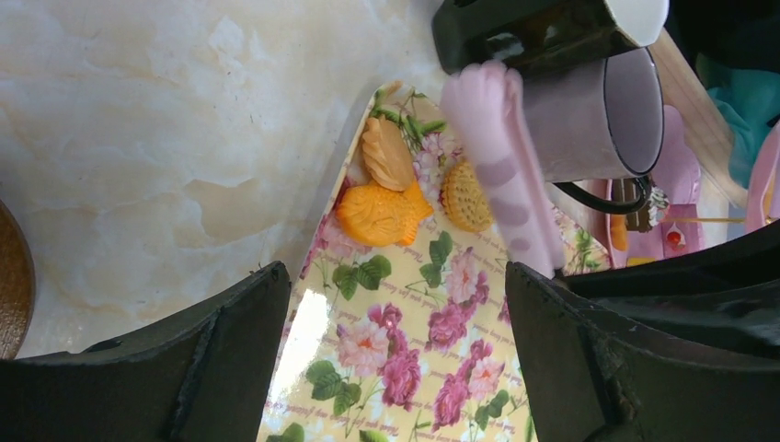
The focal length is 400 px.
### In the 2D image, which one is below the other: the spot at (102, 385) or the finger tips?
The spot at (102, 385) appears below the finger tips in the 2D image.

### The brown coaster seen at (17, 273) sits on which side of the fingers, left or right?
Confirmed: left.

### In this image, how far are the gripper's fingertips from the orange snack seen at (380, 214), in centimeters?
My estimate: 6.2 cm.

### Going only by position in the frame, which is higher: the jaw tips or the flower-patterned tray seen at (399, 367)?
The jaw tips are higher in the frame.

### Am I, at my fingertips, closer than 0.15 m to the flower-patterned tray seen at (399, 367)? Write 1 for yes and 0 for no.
1

